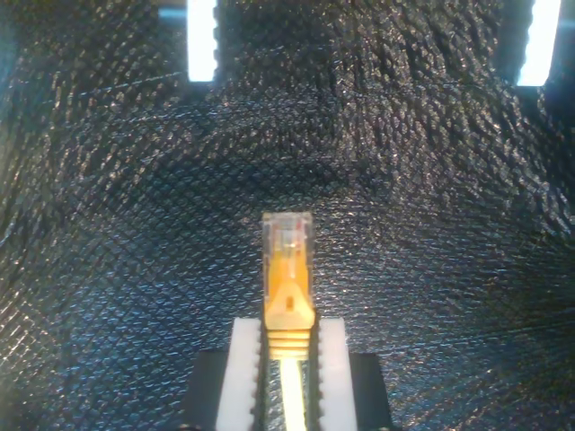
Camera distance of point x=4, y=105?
17.4 in.
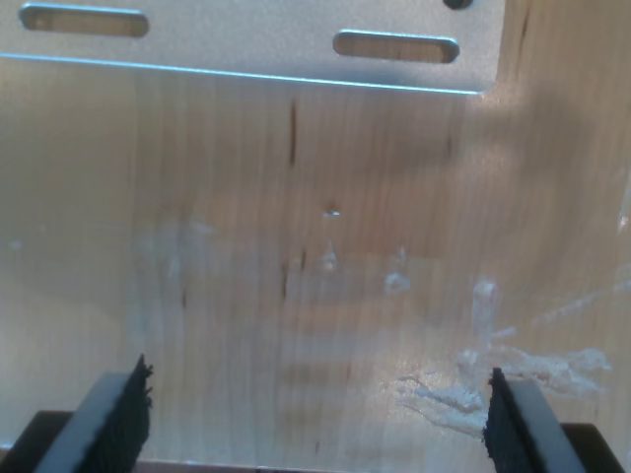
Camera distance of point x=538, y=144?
6.3 in.
